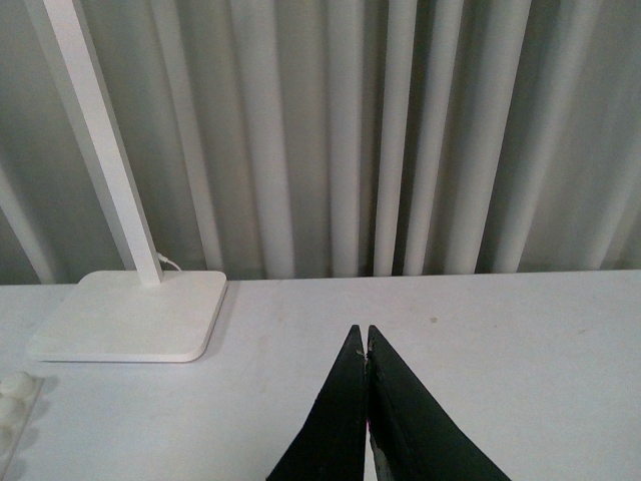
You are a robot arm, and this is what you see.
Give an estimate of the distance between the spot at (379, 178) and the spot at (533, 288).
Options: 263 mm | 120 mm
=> 263 mm
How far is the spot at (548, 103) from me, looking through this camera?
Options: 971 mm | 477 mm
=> 477 mm
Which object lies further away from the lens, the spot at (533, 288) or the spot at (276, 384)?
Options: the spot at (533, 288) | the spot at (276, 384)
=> the spot at (533, 288)
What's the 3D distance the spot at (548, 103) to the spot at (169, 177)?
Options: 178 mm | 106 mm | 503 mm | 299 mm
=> 503 mm
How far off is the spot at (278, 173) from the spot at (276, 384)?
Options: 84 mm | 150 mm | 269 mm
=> 269 mm
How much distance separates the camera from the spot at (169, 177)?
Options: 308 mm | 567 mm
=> 567 mm
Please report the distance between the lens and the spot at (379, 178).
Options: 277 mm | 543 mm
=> 543 mm
